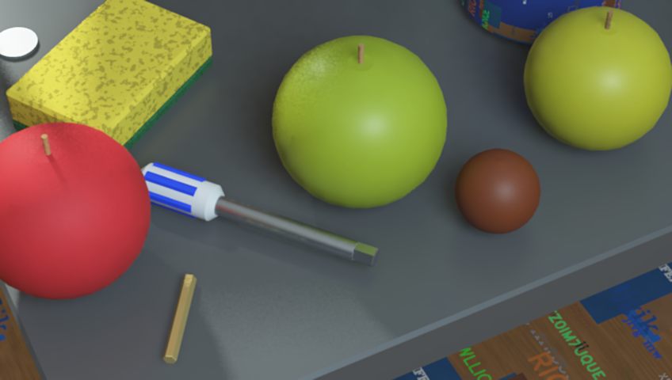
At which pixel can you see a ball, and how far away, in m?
(497,191), 0.632 m

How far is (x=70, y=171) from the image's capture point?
0.589 meters

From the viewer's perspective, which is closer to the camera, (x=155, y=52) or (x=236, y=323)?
(x=236, y=323)

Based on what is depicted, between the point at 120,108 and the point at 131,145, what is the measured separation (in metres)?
0.024

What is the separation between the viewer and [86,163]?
593 mm

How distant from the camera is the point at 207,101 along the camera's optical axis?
72.0 cm

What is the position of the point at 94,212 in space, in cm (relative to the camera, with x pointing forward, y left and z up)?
(58.7, 10.1, -0.9)

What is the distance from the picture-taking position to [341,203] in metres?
0.647

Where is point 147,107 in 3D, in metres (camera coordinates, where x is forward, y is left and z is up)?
(0.694, 0.093, 0.041)

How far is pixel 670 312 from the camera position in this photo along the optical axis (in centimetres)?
150.5

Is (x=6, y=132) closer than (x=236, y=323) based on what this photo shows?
No

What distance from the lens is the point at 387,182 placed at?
631 millimetres

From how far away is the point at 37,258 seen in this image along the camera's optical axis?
586 mm

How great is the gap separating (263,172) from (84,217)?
124mm

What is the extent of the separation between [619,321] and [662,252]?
2.762 feet

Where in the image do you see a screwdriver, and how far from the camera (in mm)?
(214, 203), 653 mm

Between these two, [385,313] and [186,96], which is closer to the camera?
[385,313]

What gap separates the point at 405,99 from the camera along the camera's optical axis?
24.53 inches
